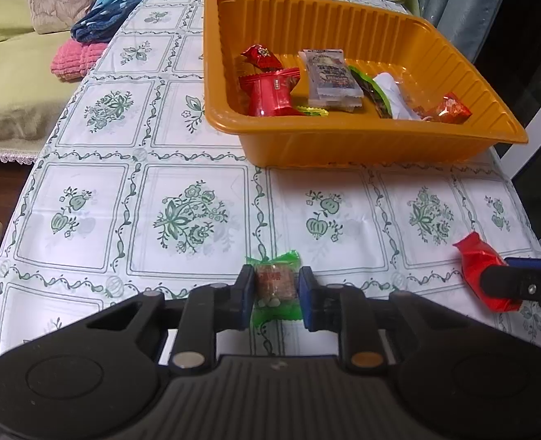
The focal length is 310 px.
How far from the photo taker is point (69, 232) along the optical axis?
0.172 metres

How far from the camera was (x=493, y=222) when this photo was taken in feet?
0.722

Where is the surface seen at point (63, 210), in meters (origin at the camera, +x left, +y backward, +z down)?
(0.144, -0.178, -0.004)

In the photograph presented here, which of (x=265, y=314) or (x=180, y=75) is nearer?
(x=265, y=314)

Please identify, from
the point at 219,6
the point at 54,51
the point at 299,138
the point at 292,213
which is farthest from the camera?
the point at 54,51

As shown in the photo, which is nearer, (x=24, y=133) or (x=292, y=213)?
(x=292, y=213)

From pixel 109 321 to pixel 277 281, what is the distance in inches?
3.35

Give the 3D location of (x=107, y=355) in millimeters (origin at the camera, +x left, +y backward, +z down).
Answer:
(38, -58, 32)

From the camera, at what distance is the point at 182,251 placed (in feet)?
0.583

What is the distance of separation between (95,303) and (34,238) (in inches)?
2.71

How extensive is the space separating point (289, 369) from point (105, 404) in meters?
0.039

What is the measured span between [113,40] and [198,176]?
244 mm

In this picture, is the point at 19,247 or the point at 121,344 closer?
the point at 121,344

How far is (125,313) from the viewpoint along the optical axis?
8.4 centimetres

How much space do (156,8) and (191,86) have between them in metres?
0.223

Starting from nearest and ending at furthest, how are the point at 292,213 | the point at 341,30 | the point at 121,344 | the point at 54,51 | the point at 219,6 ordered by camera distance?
the point at 121,344 < the point at 292,213 < the point at 219,6 < the point at 341,30 < the point at 54,51

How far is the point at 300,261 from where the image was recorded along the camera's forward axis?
17.9 centimetres

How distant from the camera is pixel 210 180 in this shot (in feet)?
0.677

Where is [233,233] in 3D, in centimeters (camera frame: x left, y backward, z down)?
(2.3, -18.7, 0.8)

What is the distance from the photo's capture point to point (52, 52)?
0.821 m

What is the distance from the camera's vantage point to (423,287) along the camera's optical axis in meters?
0.183

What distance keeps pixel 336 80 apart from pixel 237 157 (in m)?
0.116

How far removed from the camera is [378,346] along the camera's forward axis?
0.067 m
